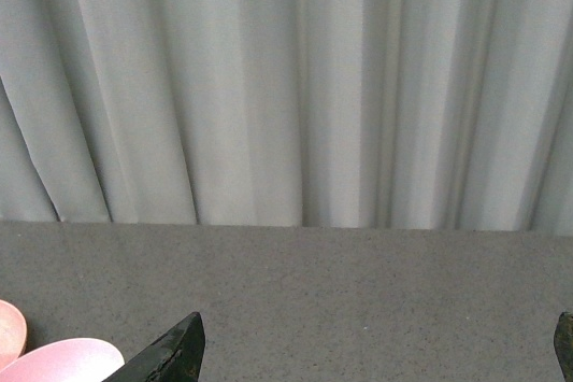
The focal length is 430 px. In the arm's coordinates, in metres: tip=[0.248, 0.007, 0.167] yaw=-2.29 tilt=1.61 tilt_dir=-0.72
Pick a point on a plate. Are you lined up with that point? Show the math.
Plate: pixel (54, 375)
Spot straight below the gripper: below the picture
Offset right in the picture: about -0.290 m
Offset up in the picture: about 0.225 m
Picture right, in the arm's axes = (cos(yaw), sin(yaw)) = (cos(-2.29), sin(-2.29)) = (-0.659, -0.752)
Picture up, in the arm's axes = (-sin(yaw), cos(yaw)) = (0.752, -0.659)
Move = offset right * picture right + offset up * picture up = -0.290 * (-0.659, -0.752) + 0.225 * (0.752, -0.659) = (0.360, 0.070) m
Goal = tip + move = (0.248, 0.007) + (0.360, 0.070) = (0.608, 0.077) m
Distance to move = sqrt(0.360^2 + 0.070^2) = 0.367 m
Lined up (within 0.02 m)? 0.367 >= 0.02, so no
